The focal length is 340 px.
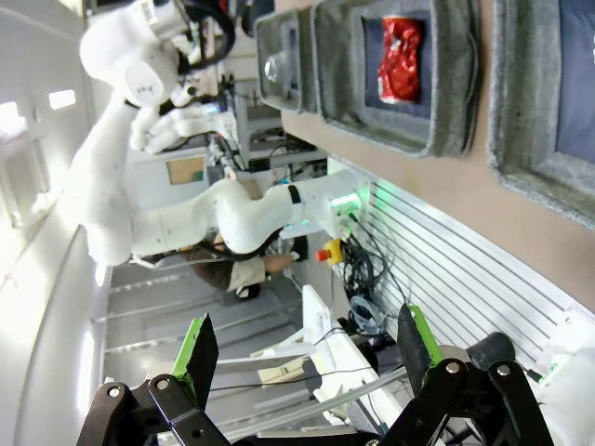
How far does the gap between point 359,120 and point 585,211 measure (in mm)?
439

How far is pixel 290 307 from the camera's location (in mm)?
4283

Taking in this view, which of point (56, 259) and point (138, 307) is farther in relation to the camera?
point (138, 307)

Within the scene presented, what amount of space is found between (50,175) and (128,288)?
2080 mm

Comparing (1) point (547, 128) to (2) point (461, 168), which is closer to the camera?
(1) point (547, 128)

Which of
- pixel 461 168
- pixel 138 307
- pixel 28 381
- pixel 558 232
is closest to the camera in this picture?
pixel 558 232

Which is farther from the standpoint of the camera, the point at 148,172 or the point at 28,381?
the point at 148,172

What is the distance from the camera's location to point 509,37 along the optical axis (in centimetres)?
22.8

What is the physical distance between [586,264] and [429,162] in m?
0.267

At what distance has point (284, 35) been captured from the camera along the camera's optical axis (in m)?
0.790

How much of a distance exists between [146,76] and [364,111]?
366mm

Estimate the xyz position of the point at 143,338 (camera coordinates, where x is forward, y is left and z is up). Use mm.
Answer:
(3632, 1816, -1282)

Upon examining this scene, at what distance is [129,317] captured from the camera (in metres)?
3.909

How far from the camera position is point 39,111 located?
8.728 ft

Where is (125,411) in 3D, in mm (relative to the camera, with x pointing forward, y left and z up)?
(82, 51, -54)

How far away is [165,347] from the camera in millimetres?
3585

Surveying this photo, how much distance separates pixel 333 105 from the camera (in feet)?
1.874

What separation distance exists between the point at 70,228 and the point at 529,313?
413.7cm

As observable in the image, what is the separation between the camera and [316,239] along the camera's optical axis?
3.332 metres

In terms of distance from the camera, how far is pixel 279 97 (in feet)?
2.840

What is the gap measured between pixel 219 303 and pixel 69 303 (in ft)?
6.541

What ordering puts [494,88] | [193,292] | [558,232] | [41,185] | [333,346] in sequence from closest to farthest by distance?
[494,88]
[558,232]
[333,346]
[41,185]
[193,292]

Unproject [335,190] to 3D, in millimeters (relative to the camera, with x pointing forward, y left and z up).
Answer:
(919, -105, 108)
